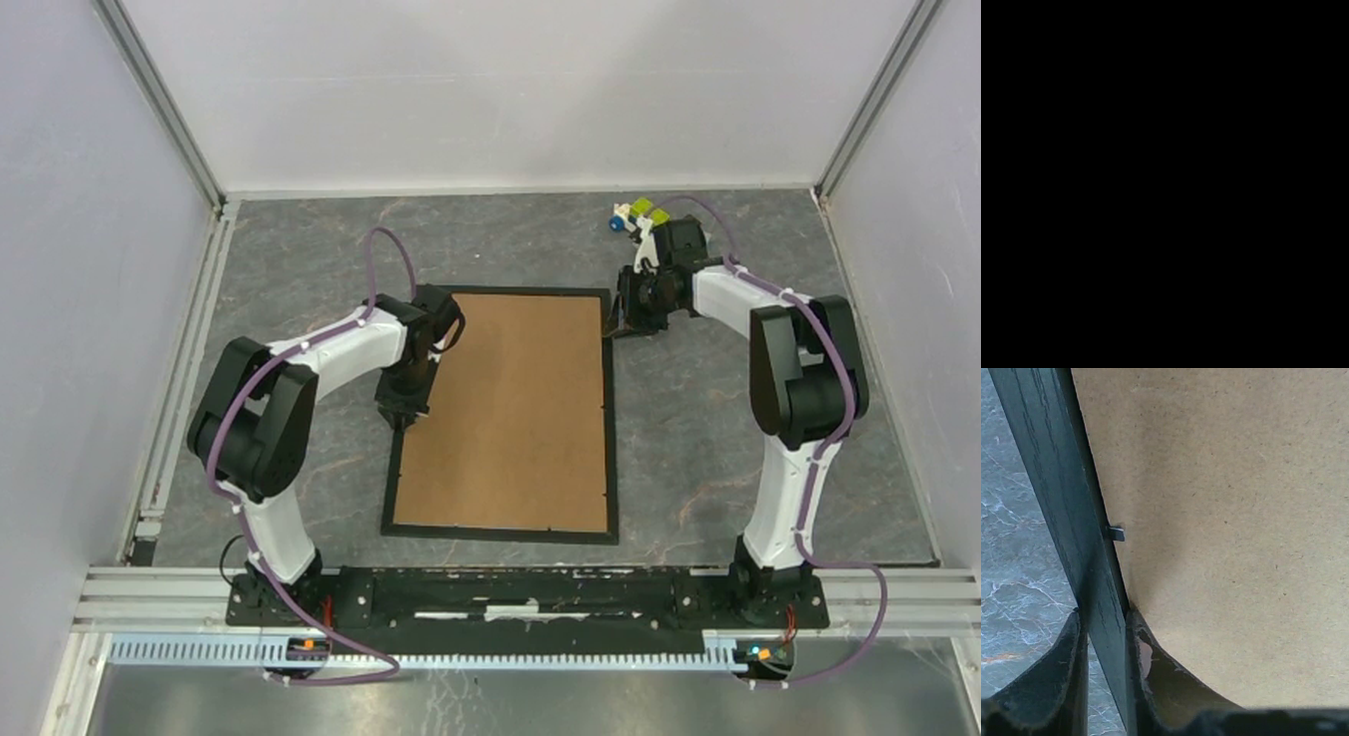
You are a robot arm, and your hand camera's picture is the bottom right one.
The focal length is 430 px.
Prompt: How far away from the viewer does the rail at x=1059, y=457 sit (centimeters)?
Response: 11.6 centimeters

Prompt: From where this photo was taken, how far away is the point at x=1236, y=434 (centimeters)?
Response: 11.0 centimeters

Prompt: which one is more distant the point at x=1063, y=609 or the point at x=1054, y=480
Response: The point at x=1063, y=609

